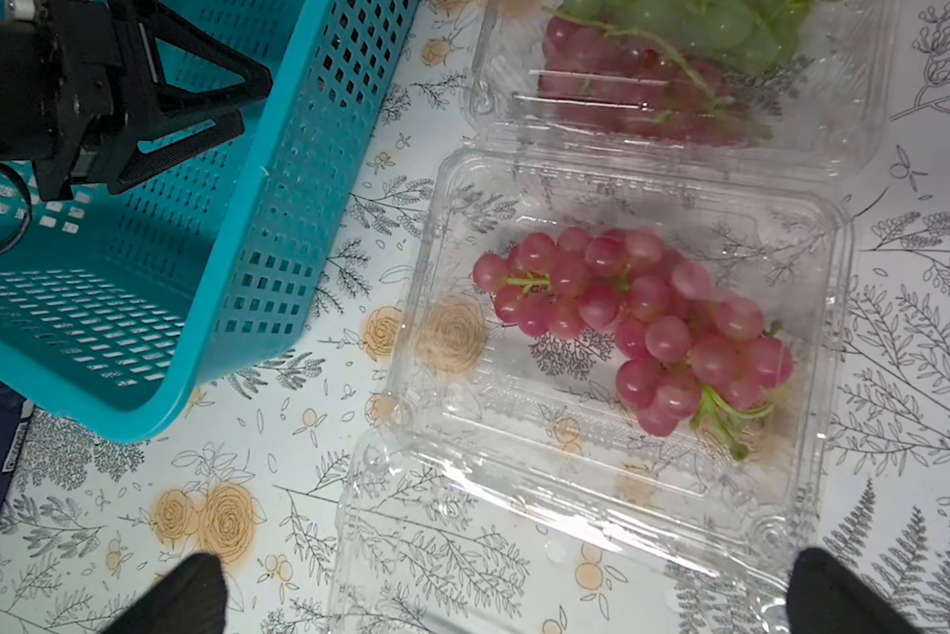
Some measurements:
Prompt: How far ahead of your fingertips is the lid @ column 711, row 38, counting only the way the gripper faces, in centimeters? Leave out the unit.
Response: 20.0

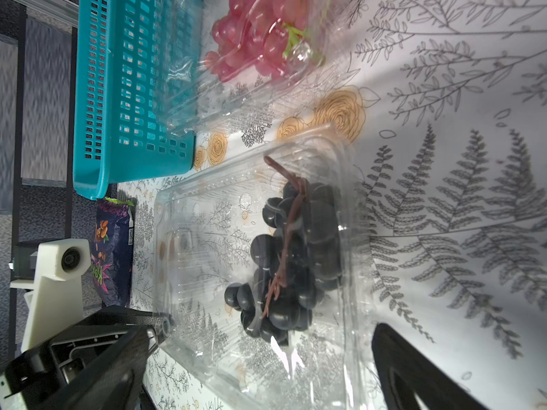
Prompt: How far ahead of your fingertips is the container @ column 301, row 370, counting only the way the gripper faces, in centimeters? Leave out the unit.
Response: 4.2

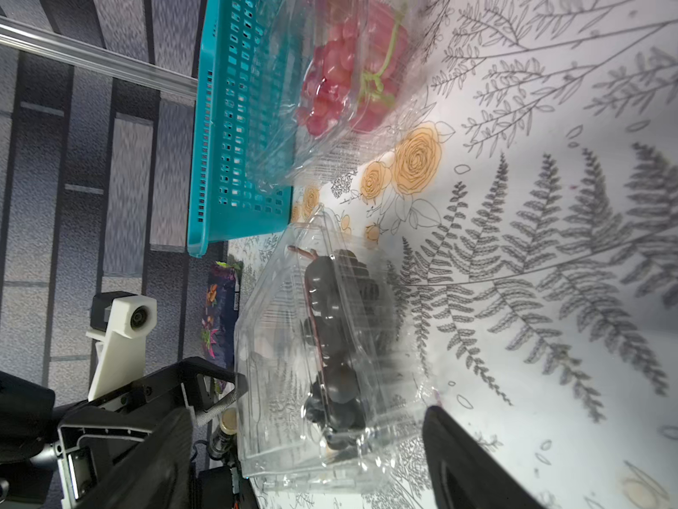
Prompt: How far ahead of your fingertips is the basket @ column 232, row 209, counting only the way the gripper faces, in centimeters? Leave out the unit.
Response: 23.7

